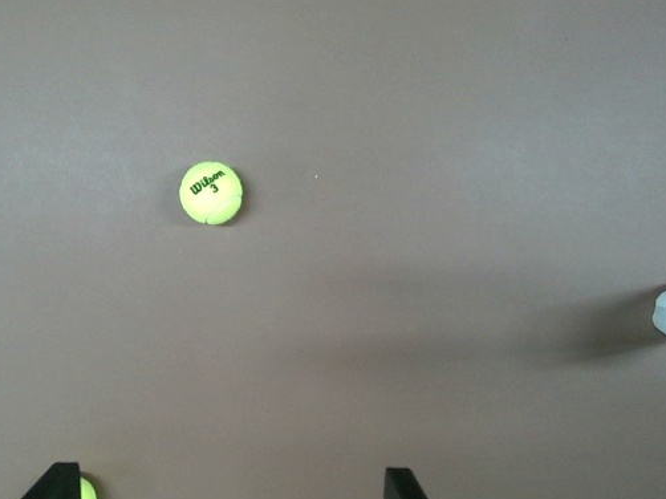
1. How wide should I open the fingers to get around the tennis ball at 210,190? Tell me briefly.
Maybe 2.6 inches.
